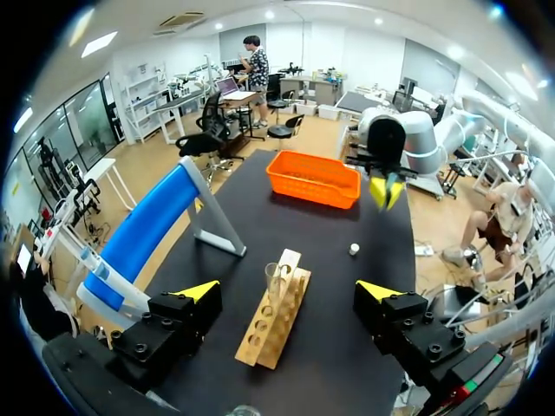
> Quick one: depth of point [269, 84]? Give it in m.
Roughly 3.053 metres.
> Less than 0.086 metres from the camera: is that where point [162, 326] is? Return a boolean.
true
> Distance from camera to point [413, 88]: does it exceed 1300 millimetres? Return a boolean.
true
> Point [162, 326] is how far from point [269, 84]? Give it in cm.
~409.8 centimetres
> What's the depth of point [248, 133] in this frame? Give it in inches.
About 102.6 inches.
